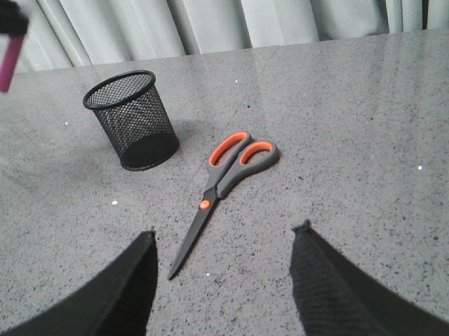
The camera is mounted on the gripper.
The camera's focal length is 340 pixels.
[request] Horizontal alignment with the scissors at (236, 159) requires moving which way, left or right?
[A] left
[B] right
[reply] [B]
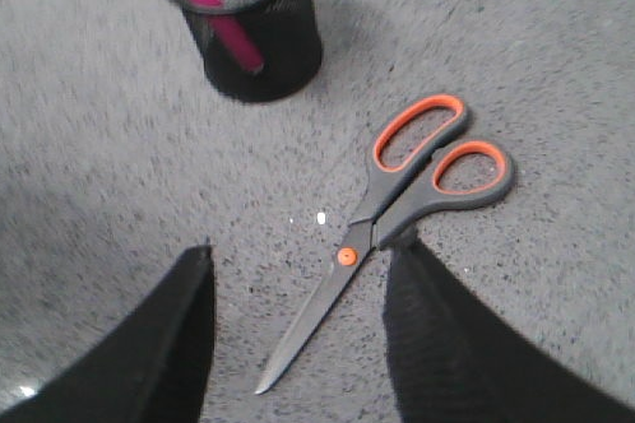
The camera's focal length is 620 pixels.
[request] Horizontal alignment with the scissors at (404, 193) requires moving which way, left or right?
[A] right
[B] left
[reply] [A]
